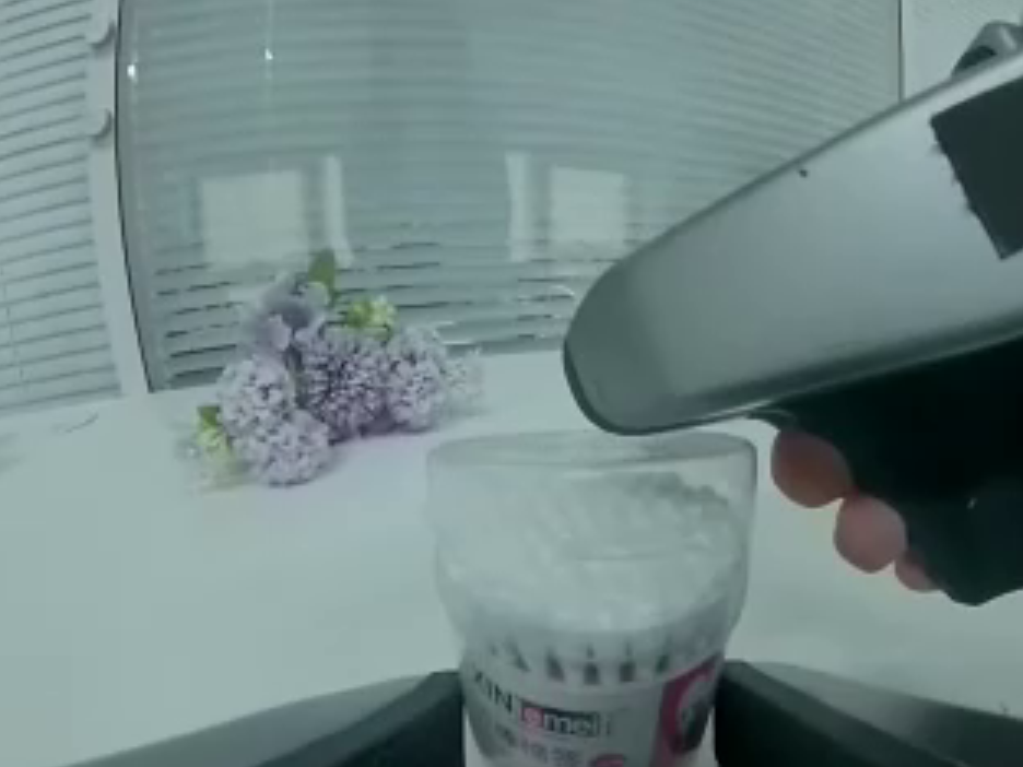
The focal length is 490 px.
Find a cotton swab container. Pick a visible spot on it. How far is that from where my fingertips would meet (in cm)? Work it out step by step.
Where the fingertips would meet: at (609, 665), depth ≈ 11.0 cm
Cotton swab container: at (588, 552), depth ≈ 6.8 cm
Forward = object depth − fingertip depth = 6.8 − 11.0 = -4.2 cm
Right of the fingertips ≈ -0.6 cm
Down from the fingertips ≈ -3.7 cm
Distance = √(forward² + right² + down²) = √((-4.2)² + (-0.6)² + (-3.7)²) = 5.6 cm
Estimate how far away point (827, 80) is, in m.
0.58
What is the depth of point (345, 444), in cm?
30.3
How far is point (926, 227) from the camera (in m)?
0.04
